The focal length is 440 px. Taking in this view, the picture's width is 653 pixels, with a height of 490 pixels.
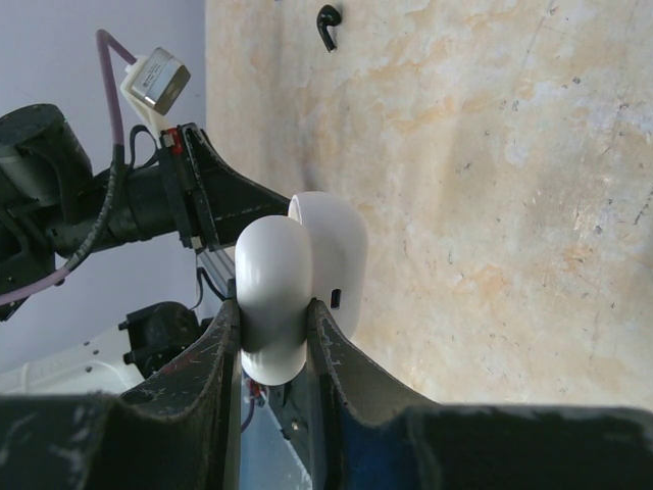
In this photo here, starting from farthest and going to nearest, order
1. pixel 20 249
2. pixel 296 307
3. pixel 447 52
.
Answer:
1. pixel 20 249
2. pixel 447 52
3. pixel 296 307

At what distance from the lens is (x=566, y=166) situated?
0.19 m

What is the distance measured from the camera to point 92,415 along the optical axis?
3.2cm

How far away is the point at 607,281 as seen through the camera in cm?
18.5

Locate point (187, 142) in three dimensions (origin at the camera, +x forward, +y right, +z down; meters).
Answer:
(0.325, -0.105, -0.077)

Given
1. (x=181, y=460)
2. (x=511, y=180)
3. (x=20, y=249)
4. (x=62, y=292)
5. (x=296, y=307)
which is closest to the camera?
(x=181, y=460)

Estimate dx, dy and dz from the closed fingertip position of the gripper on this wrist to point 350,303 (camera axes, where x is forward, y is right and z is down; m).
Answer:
(0.009, 0.024, -0.001)

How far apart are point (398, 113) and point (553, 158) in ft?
0.36

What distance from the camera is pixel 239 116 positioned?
0.54 meters

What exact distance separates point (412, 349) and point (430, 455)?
0.903 feet

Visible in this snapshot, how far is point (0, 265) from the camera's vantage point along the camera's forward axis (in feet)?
1.00

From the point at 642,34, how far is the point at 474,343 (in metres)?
0.16

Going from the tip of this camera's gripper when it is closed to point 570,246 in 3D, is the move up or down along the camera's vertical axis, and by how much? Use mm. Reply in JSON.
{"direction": "up", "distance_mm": 21}

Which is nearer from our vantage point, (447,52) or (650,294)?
(650,294)

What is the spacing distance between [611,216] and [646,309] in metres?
0.04

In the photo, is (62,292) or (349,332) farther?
(62,292)

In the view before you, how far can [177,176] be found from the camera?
0.32 metres

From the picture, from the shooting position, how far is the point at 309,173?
0.40 metres

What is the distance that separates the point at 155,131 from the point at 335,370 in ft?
1.04

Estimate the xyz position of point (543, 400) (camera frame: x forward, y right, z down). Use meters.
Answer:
(0.216, 0.102, 0.074)

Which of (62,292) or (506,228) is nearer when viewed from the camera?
(506,228)

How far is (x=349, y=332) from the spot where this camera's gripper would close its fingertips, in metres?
0.03

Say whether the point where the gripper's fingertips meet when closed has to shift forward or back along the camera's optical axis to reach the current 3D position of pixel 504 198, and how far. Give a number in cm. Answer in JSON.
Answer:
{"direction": "forward", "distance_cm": 7.4}

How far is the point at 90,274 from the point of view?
0.72m

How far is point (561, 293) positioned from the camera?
202 millimetres

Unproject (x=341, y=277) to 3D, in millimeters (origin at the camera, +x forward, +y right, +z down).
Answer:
(149, 5, 11)

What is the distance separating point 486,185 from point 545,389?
10.2 cm
